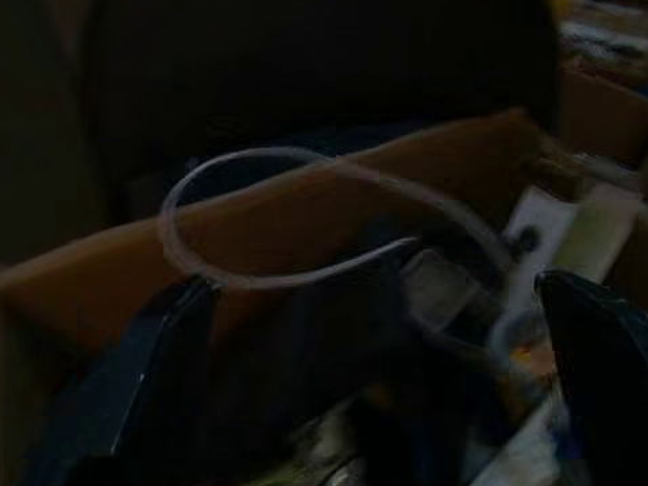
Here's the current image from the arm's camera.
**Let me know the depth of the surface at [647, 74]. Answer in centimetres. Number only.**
94

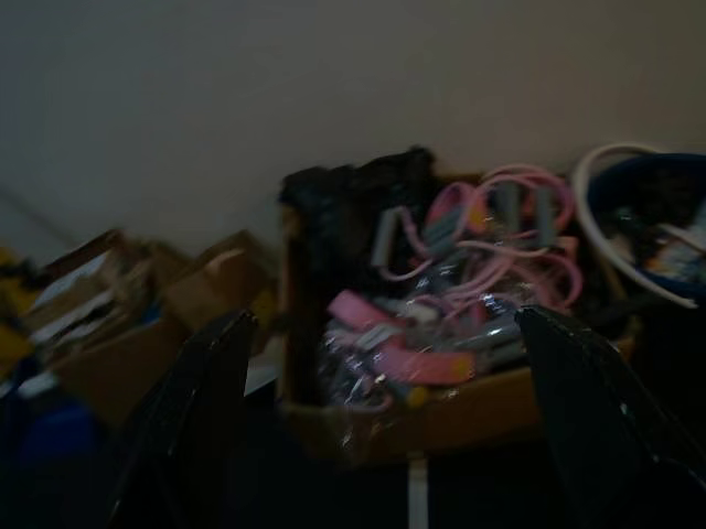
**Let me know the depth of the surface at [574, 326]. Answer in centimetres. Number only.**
9

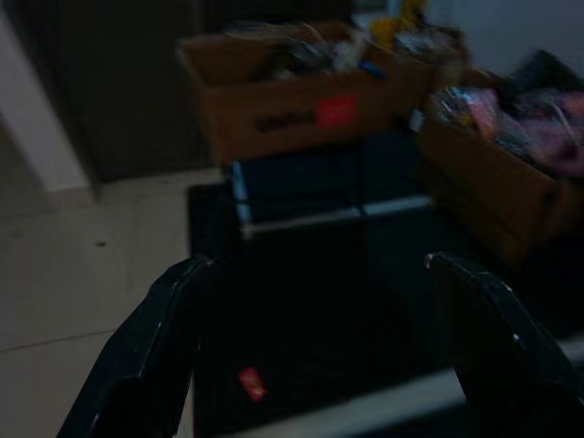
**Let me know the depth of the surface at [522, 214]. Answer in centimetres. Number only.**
95

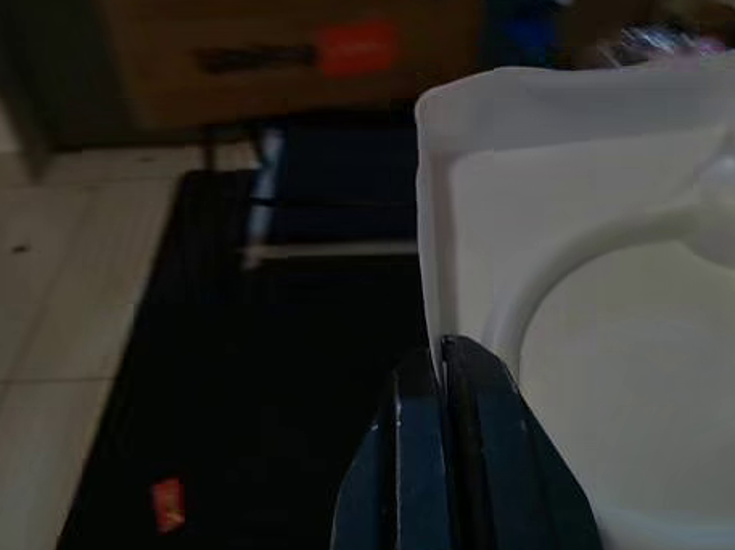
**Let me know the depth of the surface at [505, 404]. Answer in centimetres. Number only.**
8

